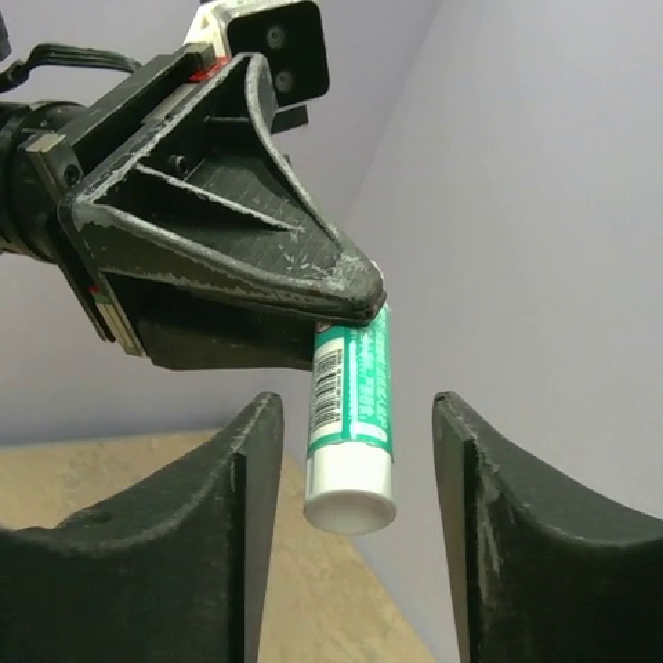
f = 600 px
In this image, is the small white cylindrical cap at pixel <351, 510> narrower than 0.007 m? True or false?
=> False
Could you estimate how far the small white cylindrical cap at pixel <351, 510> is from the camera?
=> 12.4 cm
